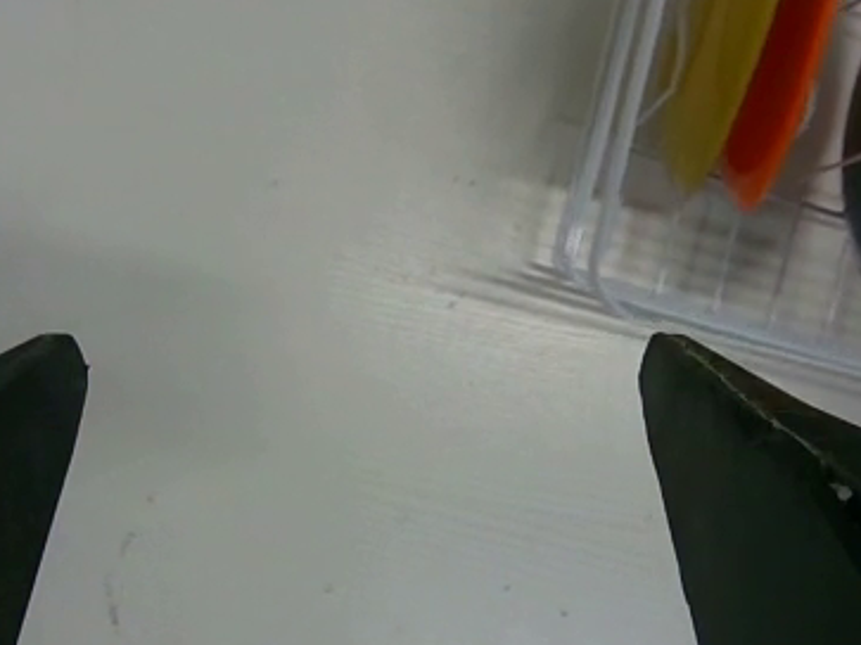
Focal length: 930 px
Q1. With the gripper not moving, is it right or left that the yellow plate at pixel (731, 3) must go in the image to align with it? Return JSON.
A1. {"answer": "left"}

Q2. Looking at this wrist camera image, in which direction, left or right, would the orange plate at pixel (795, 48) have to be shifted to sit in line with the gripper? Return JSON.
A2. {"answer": "left"}

